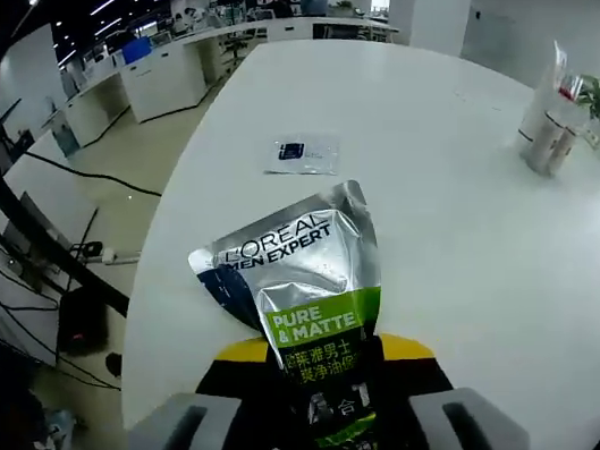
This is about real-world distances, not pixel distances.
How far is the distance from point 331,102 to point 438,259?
0.24 m

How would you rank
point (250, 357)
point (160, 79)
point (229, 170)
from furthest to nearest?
point (160, 79), point (229, 170), point (250, 357)

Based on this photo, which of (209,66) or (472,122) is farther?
(209,66)

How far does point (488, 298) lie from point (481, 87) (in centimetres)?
60.0

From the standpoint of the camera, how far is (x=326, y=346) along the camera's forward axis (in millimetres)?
97

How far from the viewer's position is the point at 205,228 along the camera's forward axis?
16.4 centimetres

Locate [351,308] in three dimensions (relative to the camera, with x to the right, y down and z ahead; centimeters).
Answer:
(2.3, 3.8, 10.3)

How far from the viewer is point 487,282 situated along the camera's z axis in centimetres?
12.3

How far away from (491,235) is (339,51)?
60.7cm

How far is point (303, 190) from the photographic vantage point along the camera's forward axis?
182 millimetres

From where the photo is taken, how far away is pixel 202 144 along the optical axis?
237mm

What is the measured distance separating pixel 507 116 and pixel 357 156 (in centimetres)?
40.3

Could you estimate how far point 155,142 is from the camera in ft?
5.73

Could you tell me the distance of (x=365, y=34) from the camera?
2.36 meters

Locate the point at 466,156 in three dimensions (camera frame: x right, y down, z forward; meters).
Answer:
(0.180, -0.076, 0.208)

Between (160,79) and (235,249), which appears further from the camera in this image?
(160,79)

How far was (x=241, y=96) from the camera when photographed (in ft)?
1.04

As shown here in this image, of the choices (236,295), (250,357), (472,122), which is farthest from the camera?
(472,122)

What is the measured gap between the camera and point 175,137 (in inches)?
68.65

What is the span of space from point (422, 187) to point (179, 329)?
0.674 ft

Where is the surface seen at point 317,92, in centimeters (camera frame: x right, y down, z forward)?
(2.1, -19.2, 30.9)

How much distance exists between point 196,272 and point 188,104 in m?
2.57

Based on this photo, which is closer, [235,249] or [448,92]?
[235,249]
